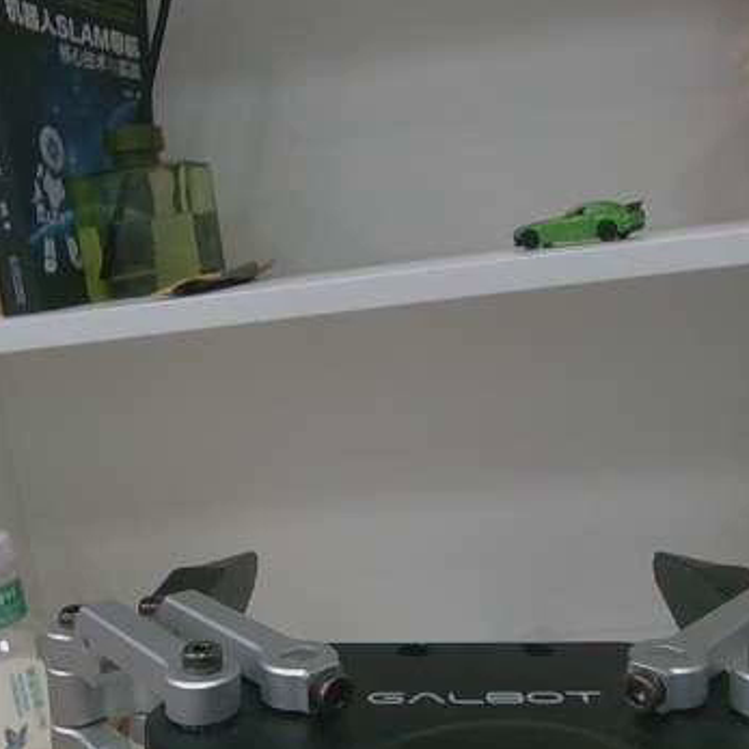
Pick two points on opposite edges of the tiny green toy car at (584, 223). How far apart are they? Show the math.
Physical size ≈ 7.9 cm
Opposite edges: (517, 231), (646, 217)
Size in pixels = √((646 − 517)² + (231 − 217)²) = 130 px
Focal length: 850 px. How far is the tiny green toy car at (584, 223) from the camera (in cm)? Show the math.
Depth = focal length × physical size / size in pixels = 850 × 7.9 / 130 = 51.7 cm
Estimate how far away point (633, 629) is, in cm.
73.8
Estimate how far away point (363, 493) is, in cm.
74.2
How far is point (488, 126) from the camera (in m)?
0.678
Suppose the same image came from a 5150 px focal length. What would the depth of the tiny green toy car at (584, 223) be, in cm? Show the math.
Depth = focal length × physical size / size in pixels = 5150 × 7.9 / 130 = 313.0 cm
